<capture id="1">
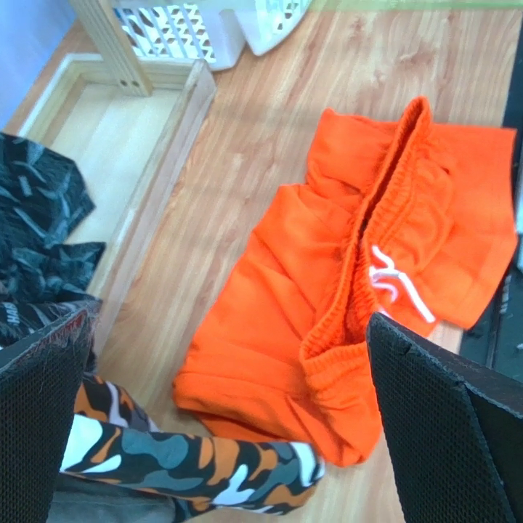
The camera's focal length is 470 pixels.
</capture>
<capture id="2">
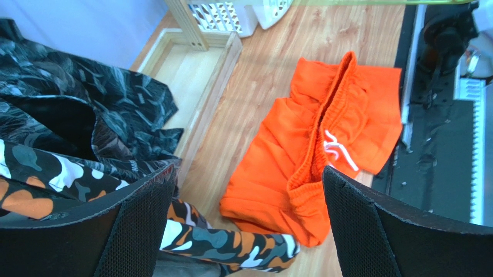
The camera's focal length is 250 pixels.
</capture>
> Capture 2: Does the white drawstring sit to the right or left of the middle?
right
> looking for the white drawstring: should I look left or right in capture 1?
right
